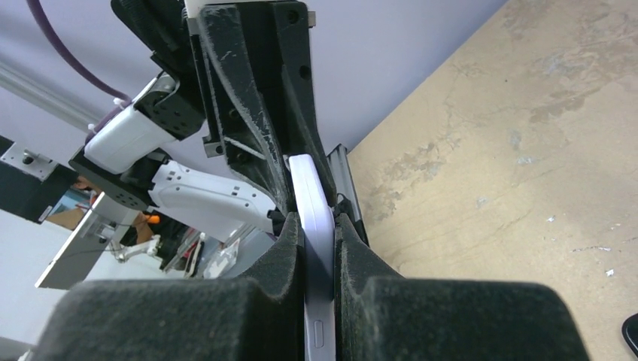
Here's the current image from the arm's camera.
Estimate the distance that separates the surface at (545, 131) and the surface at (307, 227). 39.1 centimeters.
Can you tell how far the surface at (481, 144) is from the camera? 45.5 centimeters.
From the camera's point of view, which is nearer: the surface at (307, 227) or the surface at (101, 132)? The surface at (307, 227).
